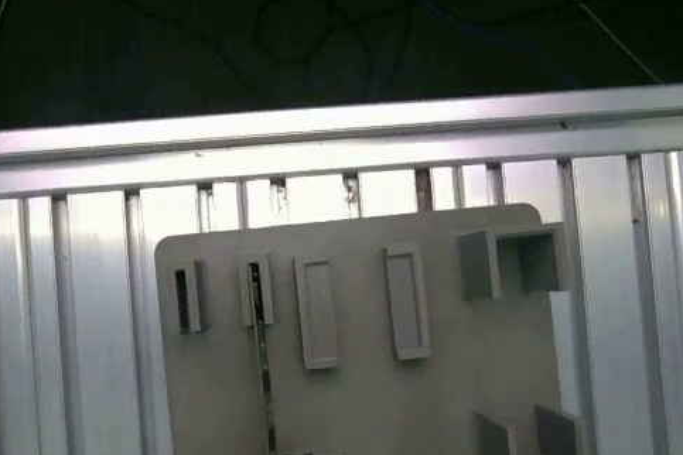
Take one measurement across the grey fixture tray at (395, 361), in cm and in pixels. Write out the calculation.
Physical size ≈ 20.5 cm
Opposite edges: (171, 415), (556, 379)
Size in the image = √((556 − 171)² + (415 − 379)²) = 387 px
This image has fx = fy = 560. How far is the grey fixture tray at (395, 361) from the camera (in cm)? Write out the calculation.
Depth = focal length × physical size / size in the image = 560 × 20.5 / 387 = 29.7 cm
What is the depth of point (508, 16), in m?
1.154
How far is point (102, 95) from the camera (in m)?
1.131
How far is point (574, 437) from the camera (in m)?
0.262
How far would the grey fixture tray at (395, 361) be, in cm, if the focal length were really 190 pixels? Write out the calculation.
Depth = focal length × physical size / size in the image = 190 × 20.5 / 387 = 10.1 cm
